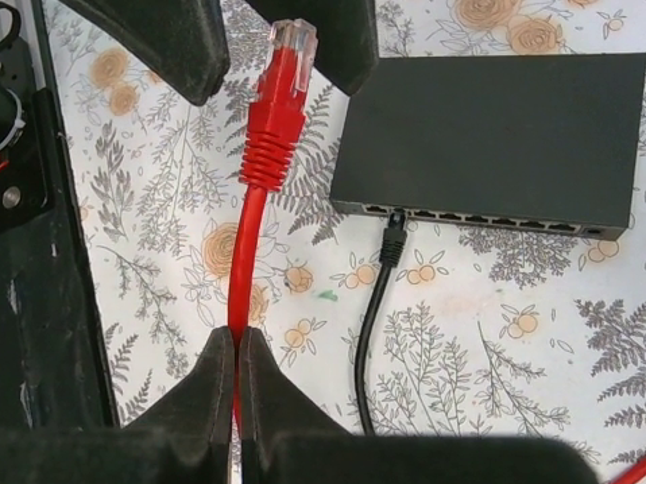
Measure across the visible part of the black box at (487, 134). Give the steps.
Physical size ~ 10.1 cm
Opposite edges: (478, 223), (495, 57)
Apparent size = sqrt((495 - 478)**2 + (223 - 57)**2) = 167 px
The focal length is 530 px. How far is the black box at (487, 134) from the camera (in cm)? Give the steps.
Depth = focal length * physical size / apparent size = 530 * 10.1 / 167 = 32.1 cm
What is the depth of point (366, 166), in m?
0.325
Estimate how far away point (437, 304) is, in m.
0.314
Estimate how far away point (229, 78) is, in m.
0.411
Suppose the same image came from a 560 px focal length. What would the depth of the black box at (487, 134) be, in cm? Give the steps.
Depth = focal length * physical size / apparent size = 560 * 10.1 / 167 = 33.9 cm
